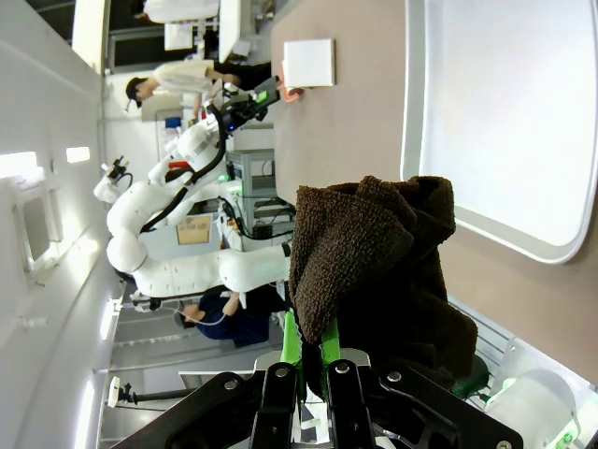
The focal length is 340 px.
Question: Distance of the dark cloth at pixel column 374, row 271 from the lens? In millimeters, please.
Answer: 123 mm

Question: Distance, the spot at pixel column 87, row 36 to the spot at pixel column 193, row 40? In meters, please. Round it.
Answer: 2.13 m

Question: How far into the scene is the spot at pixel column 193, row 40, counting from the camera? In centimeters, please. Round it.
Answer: 448 cm

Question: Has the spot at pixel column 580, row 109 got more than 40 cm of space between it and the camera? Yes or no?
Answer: No

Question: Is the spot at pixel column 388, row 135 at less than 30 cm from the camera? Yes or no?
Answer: No

